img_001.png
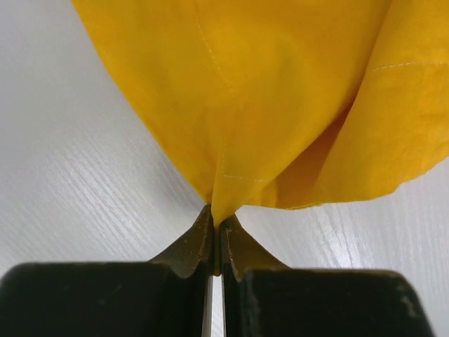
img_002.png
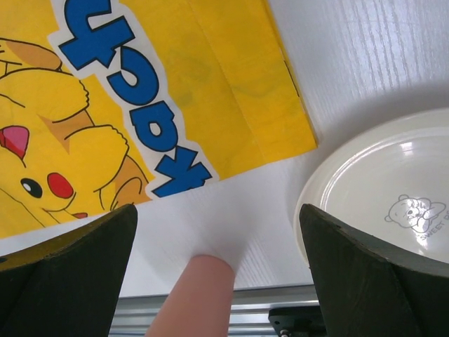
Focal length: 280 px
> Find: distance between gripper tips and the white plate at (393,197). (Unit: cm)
16
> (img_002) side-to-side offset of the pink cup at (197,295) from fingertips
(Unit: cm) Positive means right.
-2
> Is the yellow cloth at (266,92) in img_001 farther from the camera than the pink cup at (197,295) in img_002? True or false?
False.
